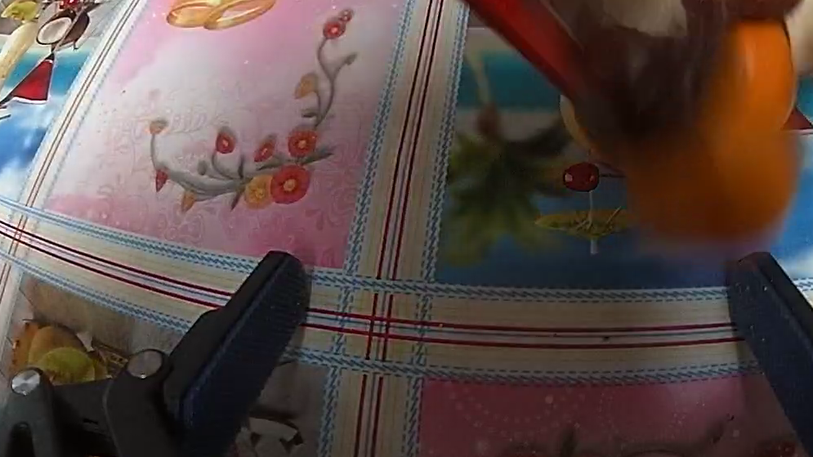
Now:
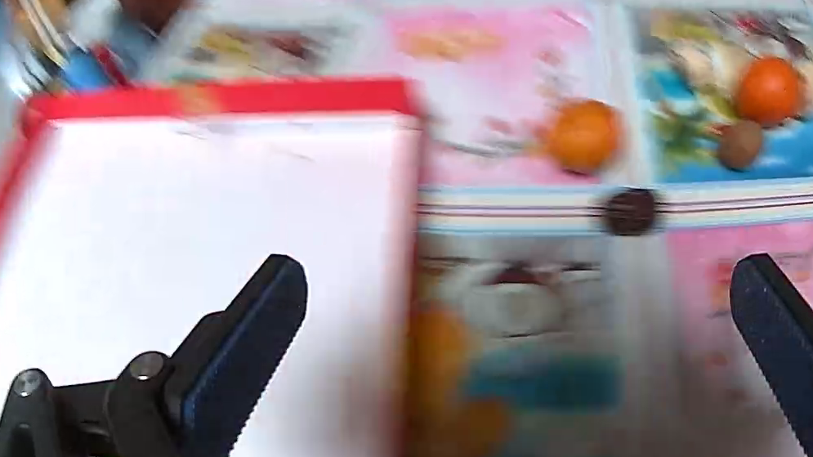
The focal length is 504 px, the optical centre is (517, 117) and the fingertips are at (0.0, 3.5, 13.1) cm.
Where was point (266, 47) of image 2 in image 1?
[51, 9]
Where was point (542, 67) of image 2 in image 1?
[322, 44]
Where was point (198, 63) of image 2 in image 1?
out of view
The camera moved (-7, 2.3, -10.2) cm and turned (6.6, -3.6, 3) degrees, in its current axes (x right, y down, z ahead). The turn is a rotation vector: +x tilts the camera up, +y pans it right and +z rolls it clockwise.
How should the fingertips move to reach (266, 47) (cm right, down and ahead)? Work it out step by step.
Same point in image 1: (51, 9)
Lens distortion: too large to triangulate
Depth by eye ≈ 29.4 cm
Right of the camera ≈ -16.1 cm
Down from the camera ≈ -4.5 cm
From the fingertips = (right, down, depth) - fingertips = (-16.1, -4.5, 29.4) - (0.0, 3.5, 13.1) = (-16.1, -8.0, 16.3) cm
Between the fingers? no
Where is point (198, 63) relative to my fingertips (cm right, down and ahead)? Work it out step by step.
Same point in image 1: out of view, so can't triangulate
Depth by eye ≈ 28.0 cm
Right of the camera ≈ -20.8 cm
Down from the camera ≈ -3.5 cm
From the fingertips = (right, down, depth) - fingertips = (-20.8, -3.5, 28.0) - (0.0, 3.5, 13.1) = (-20.8, -7.0, 14.9) cm
Between the fingers? no
